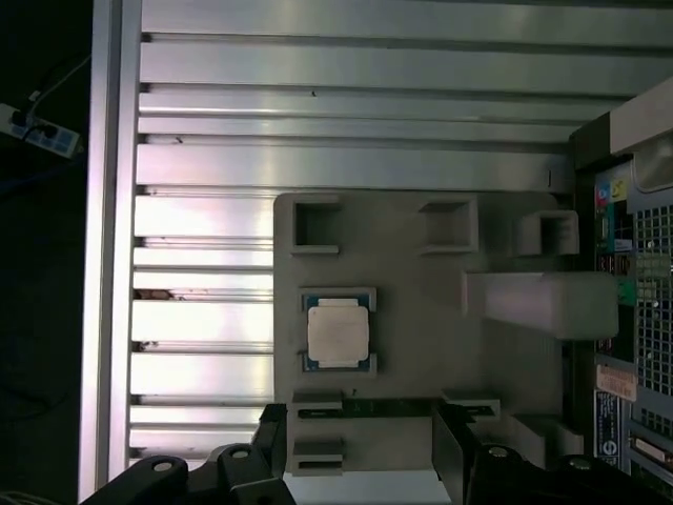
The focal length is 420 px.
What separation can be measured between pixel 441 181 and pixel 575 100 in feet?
0.41

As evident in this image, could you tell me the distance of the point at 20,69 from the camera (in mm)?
1115

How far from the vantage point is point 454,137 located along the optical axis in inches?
12.66

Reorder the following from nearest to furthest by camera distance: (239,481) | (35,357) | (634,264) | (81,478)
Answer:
(239,481)
(634,264)
(81,478)
(35,357)

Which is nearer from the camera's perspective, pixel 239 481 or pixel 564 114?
pixel 239 481

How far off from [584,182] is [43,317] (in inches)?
50.00

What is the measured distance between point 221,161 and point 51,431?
1.17m

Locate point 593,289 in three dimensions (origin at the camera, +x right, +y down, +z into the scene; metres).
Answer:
(0.109, 0.013, 0.174)

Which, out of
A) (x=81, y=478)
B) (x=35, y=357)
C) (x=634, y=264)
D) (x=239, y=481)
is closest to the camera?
(x=239, y=481)

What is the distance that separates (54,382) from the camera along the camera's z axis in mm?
1104

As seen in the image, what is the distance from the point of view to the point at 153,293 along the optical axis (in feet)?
1.04

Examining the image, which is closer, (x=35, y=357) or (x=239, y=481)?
(x=239, y=481)

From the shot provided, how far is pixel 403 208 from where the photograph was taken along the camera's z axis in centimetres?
31.2

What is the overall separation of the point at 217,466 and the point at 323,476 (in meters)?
0.20

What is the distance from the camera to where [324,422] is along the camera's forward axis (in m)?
0.31

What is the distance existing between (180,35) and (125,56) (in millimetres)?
45

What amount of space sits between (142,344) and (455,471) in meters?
0.27

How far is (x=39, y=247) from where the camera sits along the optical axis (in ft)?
3.62

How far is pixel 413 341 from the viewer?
0.31 meters

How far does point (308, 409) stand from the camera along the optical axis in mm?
287

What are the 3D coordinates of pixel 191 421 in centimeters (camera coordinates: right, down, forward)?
(-10.8, 12.3, 31.2)

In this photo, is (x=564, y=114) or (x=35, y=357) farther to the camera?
(x=35, y=357)

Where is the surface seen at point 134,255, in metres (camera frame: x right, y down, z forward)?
(-0.152, -0.003, 0.315)
